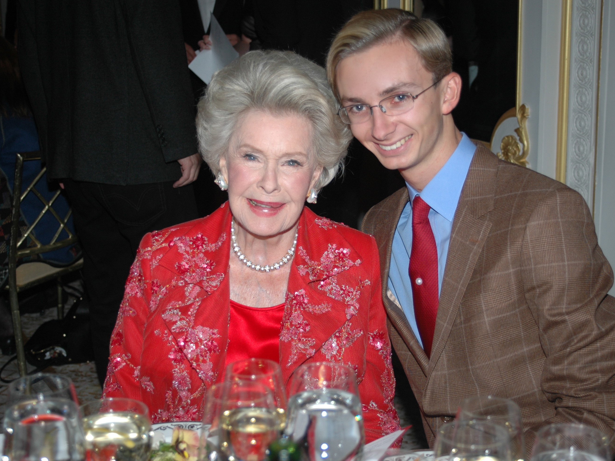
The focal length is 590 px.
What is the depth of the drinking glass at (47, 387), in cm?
89.0
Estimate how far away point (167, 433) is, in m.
1.09
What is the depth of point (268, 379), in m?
0.90
